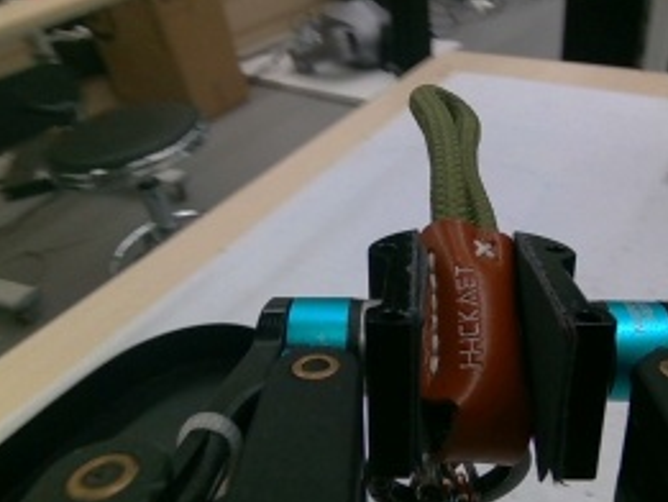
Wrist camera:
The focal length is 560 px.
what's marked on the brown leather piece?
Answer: it has pale lettering running along it and a small x near the top.
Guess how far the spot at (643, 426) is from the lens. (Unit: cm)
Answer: About 6.3cm
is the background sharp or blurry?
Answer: pretty blurry
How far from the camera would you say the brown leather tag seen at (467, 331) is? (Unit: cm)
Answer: About 8.8cm
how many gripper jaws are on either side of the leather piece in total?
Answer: there are two, one on each side.
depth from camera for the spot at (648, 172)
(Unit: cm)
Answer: About 44.3cm
